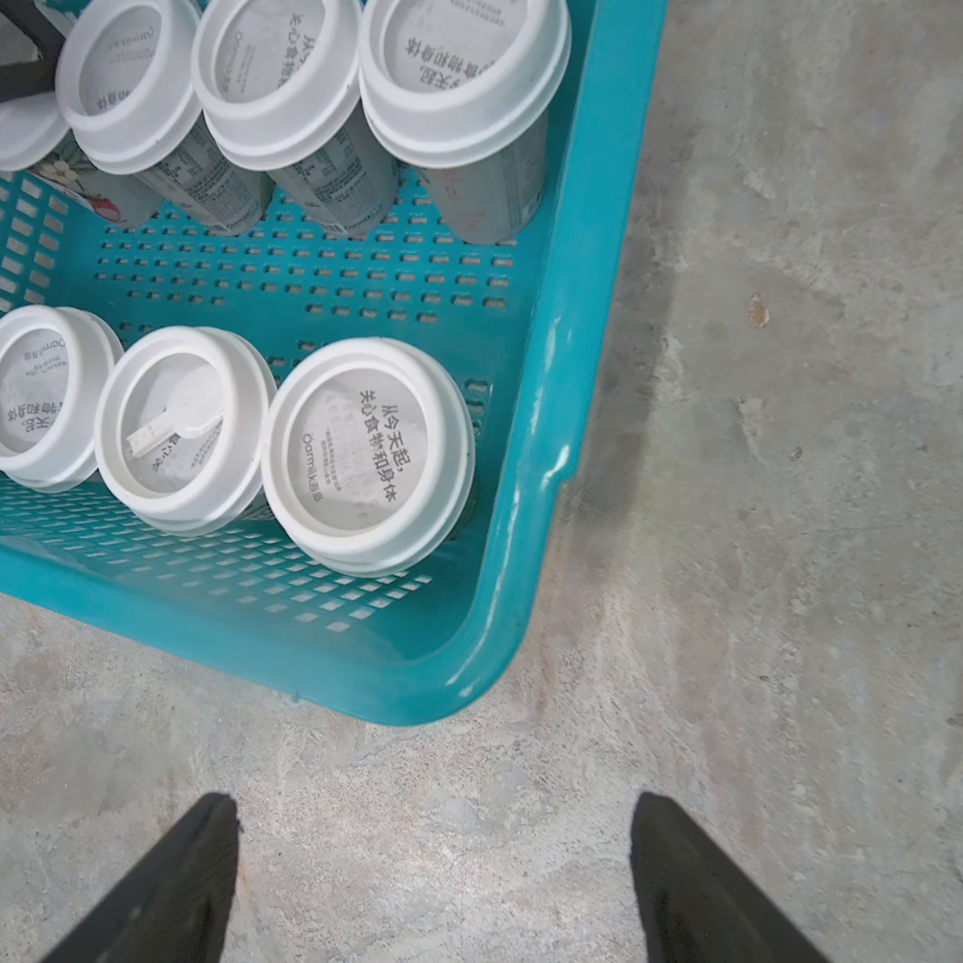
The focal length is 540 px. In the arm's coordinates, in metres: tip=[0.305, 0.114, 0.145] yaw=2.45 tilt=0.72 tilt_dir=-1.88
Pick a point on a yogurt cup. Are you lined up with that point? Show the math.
Yogurt cup: at (465, 65)
Spot straight below the gripper: (540, 703)
Offset right in the image ≈ -0.008 m
Offset up in the image ≈ 0.207 m
Image right, in the arm's axes = (cos(yaw), sin(yaw)) = (cos(2.45), sin(2.45)) = (-0.770, 0.638)
Image up, in the arm's axes = (-sin(yaw), cos(yaw)) = (-0.638, -0.770)
Move = offset right · image right + offset up · image up = -0.008 · (-0.770, 0.638) + 0.207 · (-0.638, -0.770) = (-0.126, -0.164) m
Goal = tip + move = (0.305, 0.114) + (-0.126, -0.164) = (0.179, -0.050) m
Length of the move = √((-0.126)² + (-0.164)²) = 0.207 m
Lined up (within 0.02 m)? 0.207 ≥ 0.02, so no
